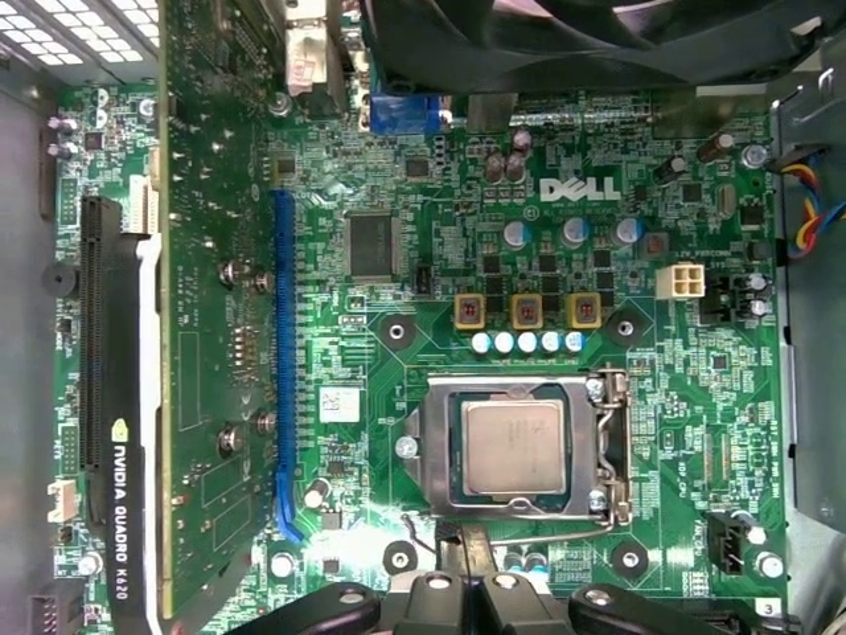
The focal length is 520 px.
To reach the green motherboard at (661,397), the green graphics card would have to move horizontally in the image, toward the right.
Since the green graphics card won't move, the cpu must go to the left in the image to meet it.
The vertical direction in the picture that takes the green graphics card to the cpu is down.
